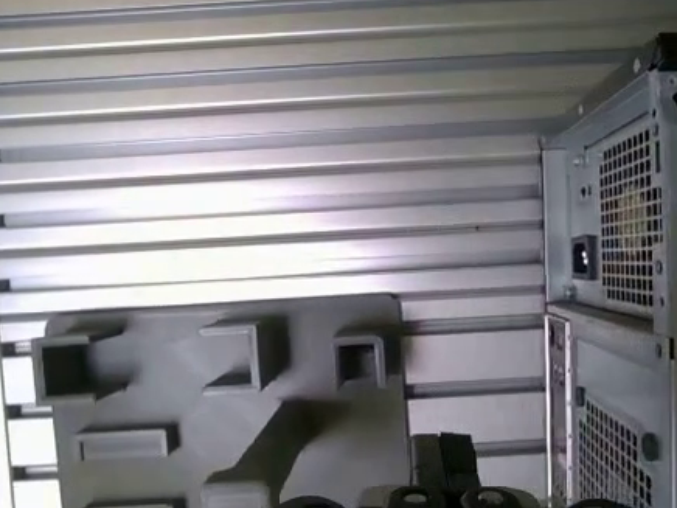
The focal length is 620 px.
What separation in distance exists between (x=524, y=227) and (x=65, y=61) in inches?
11.64

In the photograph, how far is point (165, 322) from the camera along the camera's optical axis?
1.252 feet

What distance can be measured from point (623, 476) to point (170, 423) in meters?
0.262

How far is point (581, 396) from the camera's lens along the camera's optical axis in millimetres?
290

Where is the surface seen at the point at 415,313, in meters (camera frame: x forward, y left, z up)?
(0.372, -0.047, -0.036)

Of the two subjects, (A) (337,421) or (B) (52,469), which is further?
(B) (52,469)

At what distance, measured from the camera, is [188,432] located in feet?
1.241

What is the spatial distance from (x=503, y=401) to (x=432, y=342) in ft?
0.189

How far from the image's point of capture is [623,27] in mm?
359

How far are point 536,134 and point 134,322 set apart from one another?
0.269 metres

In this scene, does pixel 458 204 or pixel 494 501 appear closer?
pixel 494 501

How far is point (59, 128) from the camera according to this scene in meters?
0.394

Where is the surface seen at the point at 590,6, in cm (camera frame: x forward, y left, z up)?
(36.1, -15.0, 14.7)

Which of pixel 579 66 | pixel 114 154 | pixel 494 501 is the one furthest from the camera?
pixel 114 154

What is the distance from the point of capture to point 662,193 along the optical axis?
0.199 meters

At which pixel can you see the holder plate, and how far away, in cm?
[219, 426], 37.7 cm

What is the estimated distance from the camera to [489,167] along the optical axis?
36.8 cm

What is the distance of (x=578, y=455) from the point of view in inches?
11.64
